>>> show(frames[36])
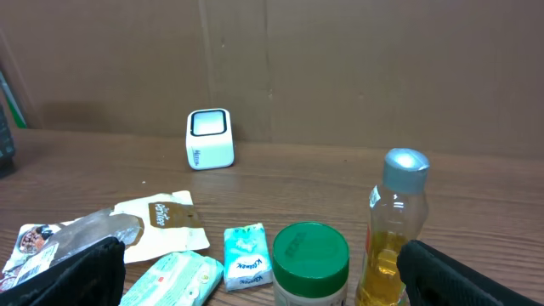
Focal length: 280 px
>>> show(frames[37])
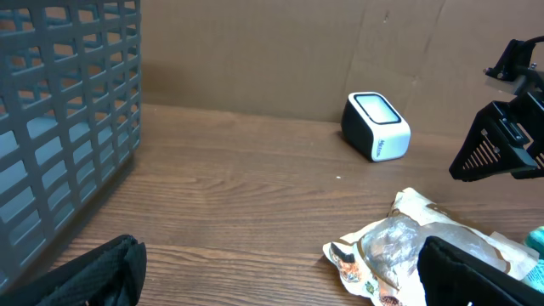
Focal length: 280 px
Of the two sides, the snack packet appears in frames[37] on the right.
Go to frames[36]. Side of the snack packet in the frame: left.
